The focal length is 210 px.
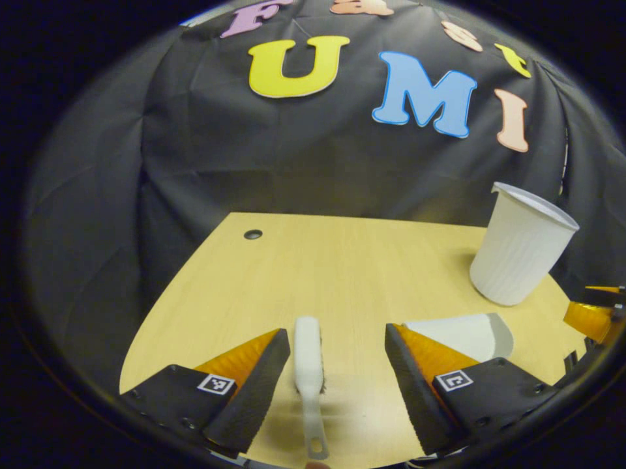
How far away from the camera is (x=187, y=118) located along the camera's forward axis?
0.429 meters

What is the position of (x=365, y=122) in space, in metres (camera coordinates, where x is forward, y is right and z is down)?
(0.433, 0.121, -0.313)

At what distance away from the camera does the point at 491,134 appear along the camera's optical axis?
1.213 feet

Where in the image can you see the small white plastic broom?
(309, 365)

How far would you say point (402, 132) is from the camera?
0.433 meters

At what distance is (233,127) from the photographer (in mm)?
458

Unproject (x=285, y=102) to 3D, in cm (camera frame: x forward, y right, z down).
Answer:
(41.3, -7.6, -36.5)

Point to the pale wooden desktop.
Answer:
(334,274)

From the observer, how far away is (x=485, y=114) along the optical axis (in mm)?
337

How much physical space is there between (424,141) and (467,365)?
558 mm

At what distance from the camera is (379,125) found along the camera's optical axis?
432 mm

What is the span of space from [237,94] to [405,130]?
1.462ft

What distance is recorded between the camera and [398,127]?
1.400 ft

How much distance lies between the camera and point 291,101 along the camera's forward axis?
0.411 metres

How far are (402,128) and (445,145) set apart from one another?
0.137 metres
